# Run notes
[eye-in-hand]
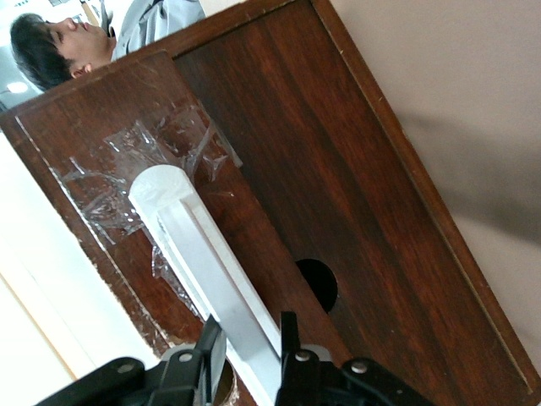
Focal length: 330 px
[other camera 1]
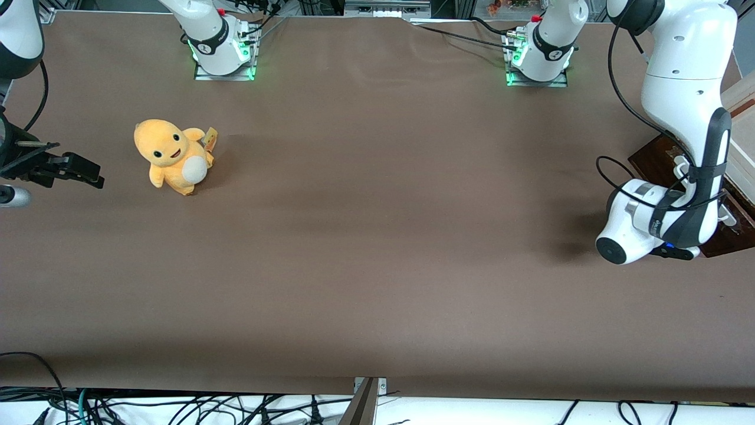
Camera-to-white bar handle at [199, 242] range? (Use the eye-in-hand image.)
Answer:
The depth is 14.9 centimeters.
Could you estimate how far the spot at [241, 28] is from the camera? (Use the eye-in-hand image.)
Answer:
21.8 centimeters or so.
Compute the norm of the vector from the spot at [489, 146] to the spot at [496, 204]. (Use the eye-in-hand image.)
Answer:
About 4.1 centimeters, straight-line.
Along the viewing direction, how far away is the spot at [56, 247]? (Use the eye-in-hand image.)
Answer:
Around 18.9 centimeters.
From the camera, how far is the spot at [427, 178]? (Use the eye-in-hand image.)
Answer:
Maybe 24.4 centimeters.
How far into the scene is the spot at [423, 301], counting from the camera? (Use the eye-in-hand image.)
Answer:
It's about 24.4 centimeters away.
